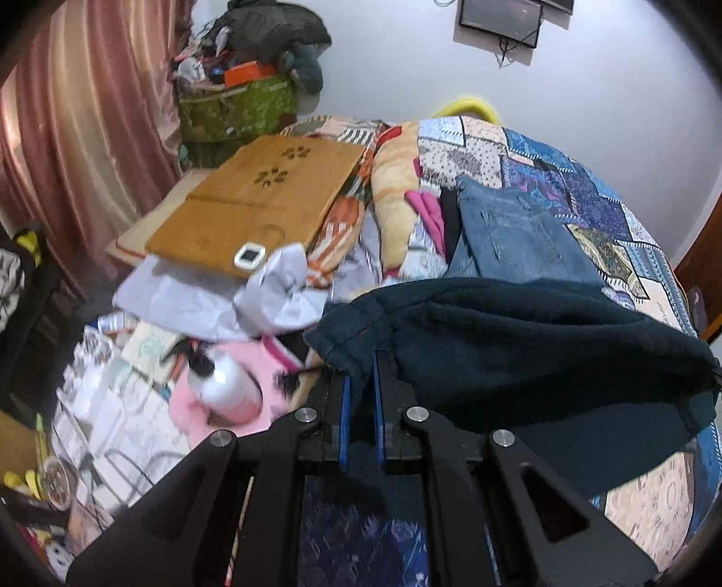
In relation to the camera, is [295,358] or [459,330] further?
[295,358]

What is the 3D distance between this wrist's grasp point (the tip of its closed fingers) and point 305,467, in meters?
0.069

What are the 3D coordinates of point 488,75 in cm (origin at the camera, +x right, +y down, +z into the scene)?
(64.4, -109.4, 97.9)

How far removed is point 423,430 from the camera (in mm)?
70

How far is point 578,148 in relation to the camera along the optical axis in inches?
41.85

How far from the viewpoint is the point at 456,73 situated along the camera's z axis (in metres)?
1.030

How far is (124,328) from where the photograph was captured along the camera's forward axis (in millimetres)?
395

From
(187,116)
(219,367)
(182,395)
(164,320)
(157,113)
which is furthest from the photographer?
(187,116)

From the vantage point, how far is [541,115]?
102.9 cm

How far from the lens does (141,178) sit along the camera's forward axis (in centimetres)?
92.8

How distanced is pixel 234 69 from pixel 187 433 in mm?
1370

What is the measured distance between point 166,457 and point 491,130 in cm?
102.9

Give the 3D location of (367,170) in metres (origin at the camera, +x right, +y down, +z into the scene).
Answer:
(0.015, -0.297, 0.645)

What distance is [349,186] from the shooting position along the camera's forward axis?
597 millimetres

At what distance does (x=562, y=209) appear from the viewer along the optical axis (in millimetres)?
496

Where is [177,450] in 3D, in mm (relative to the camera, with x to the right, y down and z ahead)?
(-268, 232, 287)

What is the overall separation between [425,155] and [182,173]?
4.175ft

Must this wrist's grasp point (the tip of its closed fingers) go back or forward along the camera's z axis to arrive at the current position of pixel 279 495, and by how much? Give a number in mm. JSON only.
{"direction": "back", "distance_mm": 83}

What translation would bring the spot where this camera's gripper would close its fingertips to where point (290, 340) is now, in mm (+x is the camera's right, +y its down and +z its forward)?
(-95, 32, 232)

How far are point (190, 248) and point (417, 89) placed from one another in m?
1.378

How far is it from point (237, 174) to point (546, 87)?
4.961 feet

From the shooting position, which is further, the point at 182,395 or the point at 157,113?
the point at 157,113

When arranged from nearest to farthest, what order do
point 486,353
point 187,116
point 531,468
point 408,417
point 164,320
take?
point 531,468, point 408,417, point 486,353, point 164,320, point 187,116

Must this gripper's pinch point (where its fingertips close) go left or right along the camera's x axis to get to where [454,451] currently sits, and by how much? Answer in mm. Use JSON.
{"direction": "right", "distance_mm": 25}

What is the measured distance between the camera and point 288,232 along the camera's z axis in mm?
437

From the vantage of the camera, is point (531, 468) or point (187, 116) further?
point (187, 116)

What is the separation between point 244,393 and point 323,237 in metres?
0.309
